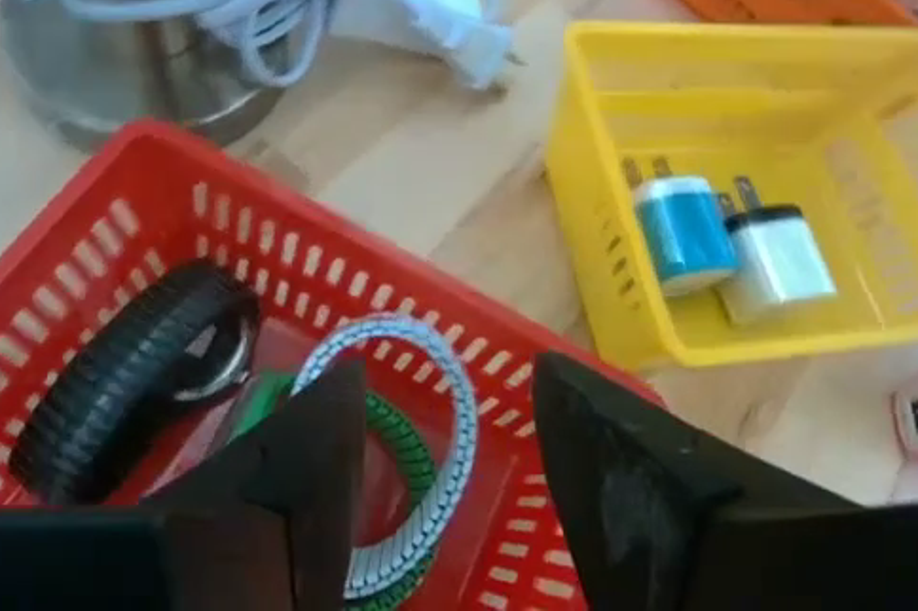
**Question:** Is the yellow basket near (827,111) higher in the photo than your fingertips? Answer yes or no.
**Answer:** yes

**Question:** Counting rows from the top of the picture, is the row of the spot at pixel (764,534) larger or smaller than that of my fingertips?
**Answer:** larger

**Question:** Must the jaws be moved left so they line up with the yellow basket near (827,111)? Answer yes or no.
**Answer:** no

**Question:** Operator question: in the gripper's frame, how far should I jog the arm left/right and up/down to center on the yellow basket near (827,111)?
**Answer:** right: 0.164 meters / up: 0.034 meters

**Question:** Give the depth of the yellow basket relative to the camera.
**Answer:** about 0.249 meters

